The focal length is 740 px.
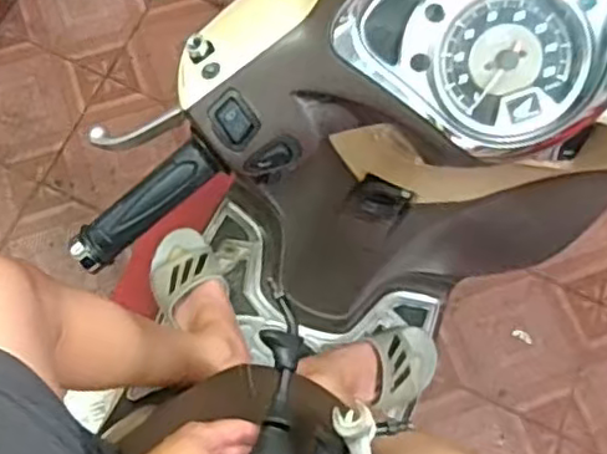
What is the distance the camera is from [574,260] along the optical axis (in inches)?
67.83

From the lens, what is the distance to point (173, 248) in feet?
3.724

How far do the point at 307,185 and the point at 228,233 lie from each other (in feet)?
0.563

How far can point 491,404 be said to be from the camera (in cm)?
154.1

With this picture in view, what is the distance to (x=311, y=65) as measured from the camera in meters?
0.488

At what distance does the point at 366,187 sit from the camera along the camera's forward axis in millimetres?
889

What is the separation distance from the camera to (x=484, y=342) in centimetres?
164.5

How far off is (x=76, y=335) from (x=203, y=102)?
35.6cm

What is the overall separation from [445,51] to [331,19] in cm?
8.1

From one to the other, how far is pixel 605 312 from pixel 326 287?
802mm

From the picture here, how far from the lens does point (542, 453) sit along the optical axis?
1.607 metres

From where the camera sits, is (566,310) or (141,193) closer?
(141,193)

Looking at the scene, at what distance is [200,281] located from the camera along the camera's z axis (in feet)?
3.557

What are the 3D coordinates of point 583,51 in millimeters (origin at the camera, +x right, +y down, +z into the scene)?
(175, -113, 501)

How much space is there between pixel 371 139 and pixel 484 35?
1.196ft

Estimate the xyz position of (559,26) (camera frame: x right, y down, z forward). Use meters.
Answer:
(0.162, -0.131, 0.503)

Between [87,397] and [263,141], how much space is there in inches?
38.77

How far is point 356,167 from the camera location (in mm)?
881

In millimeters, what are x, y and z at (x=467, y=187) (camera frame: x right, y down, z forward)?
(173, -45, 842)
